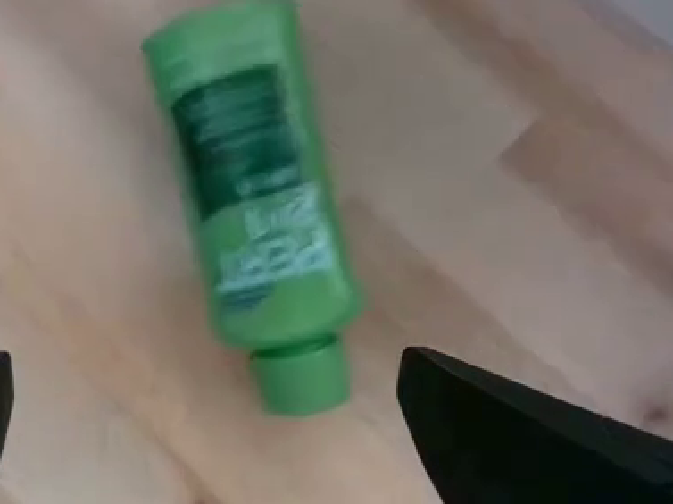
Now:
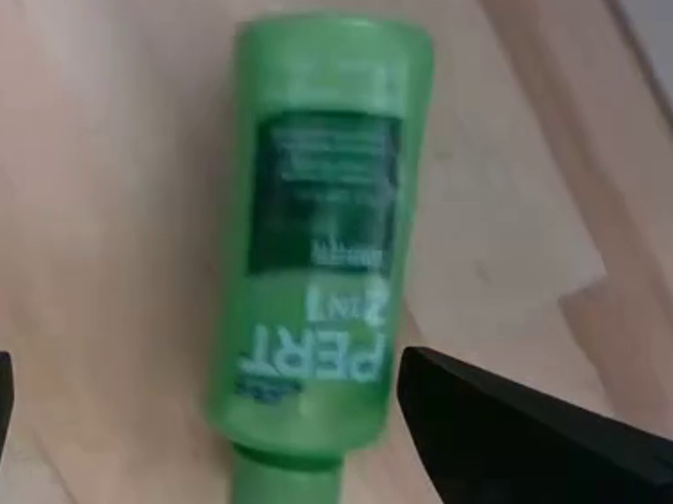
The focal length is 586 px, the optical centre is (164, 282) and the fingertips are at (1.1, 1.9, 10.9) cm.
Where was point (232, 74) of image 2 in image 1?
[151, 79]
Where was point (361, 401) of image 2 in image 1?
[326, 283]
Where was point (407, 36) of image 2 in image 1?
[271, 3]
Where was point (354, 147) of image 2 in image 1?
[243, 100]
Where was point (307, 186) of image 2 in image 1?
[219, 141]
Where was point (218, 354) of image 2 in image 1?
[208, 287]
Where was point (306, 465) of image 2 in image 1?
[307, 347]
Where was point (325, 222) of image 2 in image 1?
[239, 162]
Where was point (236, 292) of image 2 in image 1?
[200, 236]
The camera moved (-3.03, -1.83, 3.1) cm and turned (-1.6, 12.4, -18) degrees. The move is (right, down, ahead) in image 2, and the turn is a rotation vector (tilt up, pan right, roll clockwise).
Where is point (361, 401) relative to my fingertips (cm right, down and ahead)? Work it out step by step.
Match in image 1: (326, 283)
Lens distortion: small
Corrected for the turn = (326, 283) rotated by (1.6, -12.4, 18) degrees = (192, 296)
Disparity in x = 192 - 361 = -169 px
Pixels from centre = 192 - 164 = 28 px
Depth = (focal length * move right - pixels from centre * move ahead) / disparity = (586 * (-3.03) - 28 * 3.1) / (-169) = (-1775.58 - 86.8) / (-169) = -1862.38 / (-169) = 11.0 cm
Right of the camera = (x - centre x) * depth / focal length = (361 - 164) * 11.0 / 586 = 3.7 cm
Down from the camera = (y - centre y) * depth / focal length = (401 - 282) * 11.0 / 586 = 2.2 cm
From the fingertips = (right, down, depth) - fingertips = (3.7, 2.2, 11.0) - (1.1, 1.9, 10.9) = (2.6, 0.3, 0.1) cm
Would the fingertips close on that exact spot? maybe
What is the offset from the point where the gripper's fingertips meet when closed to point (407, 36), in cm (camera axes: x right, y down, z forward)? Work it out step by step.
Match in image 1: (271, 3)
Lens distortion: small
Corrected for the turn = (271, 3) rotated by (1.6, -12.4, 18) degrees = (227, 19)
Disparity in x = 227 - 407 = -180 px
Pixels from centre = 227 - 164 = 63 px
Depth = (focal length * move right - pixels from centre * move ahead) / disparity = (586 * (-3.03) - 63 * 3.1) / (-180) = (-1775.58 - 195.3) / (-180) = -1970.88 / (-180) = 10.9 cm
Right of the camera = (x - centre x) * depth / focal length = (407 - 164) * 10.9 / 586 = 4.5 cm
Down from the camera = (y - centre y) * depth / focal length = (36 - 282) * 10.9 / 586 = -4.6 cm
From the fingertips = (right, down, depth) - fingertips = (4.5, -4.6, 10.9) - (1.1, 1.9, 10.9) = (3.4, -6.5, 0.0) cm
Would the fingertips close on that exact spot? no
